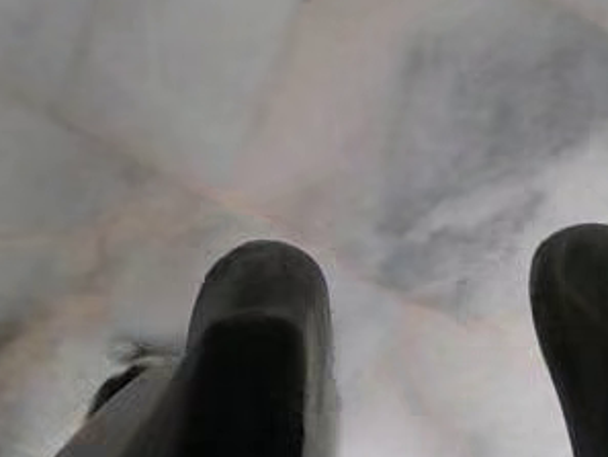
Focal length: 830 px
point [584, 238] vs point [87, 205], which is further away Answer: Point [87, 205].
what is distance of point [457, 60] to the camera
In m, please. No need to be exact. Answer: 0.61 m.
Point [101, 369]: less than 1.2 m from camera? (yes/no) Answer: Yes.
